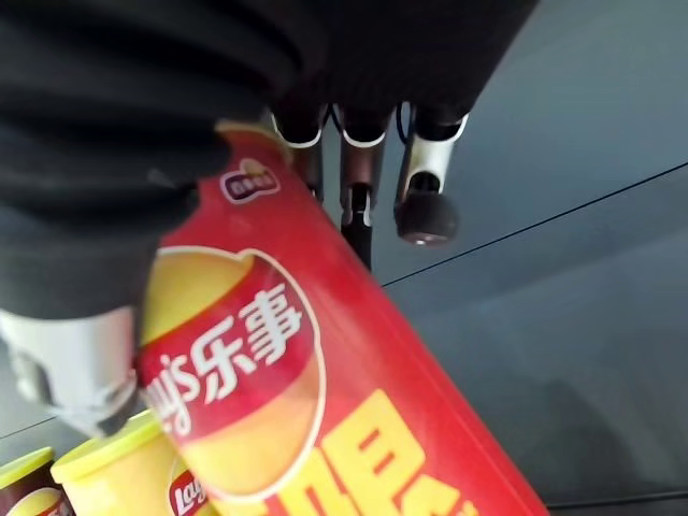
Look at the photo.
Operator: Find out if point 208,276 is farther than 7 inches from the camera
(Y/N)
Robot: N.
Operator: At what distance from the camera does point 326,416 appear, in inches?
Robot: 2.8 inches.
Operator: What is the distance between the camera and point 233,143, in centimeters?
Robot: 8.3 centimeters.
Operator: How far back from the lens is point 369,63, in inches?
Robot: 2.5 inches.
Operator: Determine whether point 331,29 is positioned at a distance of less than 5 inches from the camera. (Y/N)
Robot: Y.
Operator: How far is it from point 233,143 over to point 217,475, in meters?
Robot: 0.076 meters.
